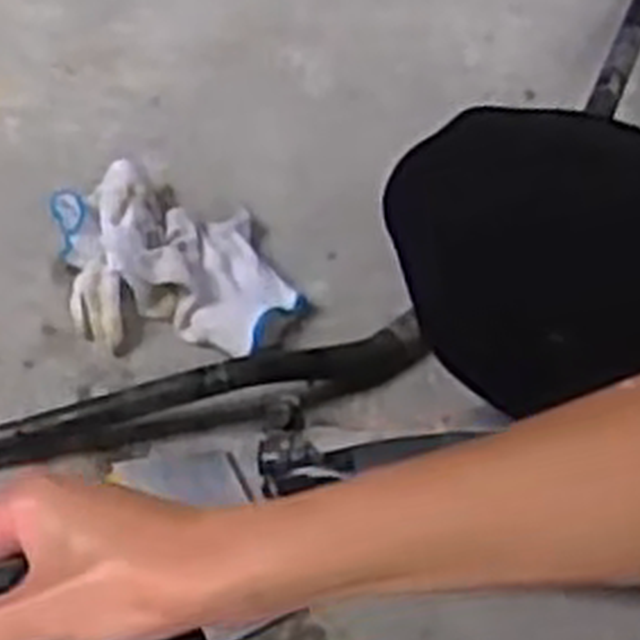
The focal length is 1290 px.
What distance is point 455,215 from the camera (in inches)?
27.65

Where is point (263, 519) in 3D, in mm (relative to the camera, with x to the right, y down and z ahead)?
(-21, 72, 471)

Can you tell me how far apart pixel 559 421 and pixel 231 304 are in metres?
0.47

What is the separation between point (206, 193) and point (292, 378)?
6.87 inches

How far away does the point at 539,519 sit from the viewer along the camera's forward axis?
1.514ft

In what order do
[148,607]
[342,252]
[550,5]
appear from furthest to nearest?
[550,5]
[342,252]
[148,607]

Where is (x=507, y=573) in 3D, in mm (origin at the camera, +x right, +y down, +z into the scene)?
(66, 90, 474)

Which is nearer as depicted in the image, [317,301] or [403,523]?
[403,523]

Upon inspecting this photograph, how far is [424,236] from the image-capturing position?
27.64 inches

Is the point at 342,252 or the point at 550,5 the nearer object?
the point at 342,252

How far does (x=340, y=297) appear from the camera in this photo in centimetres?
95.5

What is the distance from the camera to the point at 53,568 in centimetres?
46.9

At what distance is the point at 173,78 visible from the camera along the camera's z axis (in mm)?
1016

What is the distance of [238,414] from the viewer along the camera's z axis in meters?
0.90

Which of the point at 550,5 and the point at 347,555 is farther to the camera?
the point at 550,5

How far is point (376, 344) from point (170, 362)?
5.74 inches

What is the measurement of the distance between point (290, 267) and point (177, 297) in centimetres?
9.3

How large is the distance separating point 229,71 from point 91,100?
0.11m

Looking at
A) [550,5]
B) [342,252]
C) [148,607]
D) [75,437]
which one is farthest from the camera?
[550,5]

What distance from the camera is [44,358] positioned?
0.91 m

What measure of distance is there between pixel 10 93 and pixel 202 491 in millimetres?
368

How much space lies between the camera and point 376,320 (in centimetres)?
94.3

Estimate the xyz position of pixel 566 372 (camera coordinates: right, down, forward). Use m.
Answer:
(0.122, 0.026, 0.669)
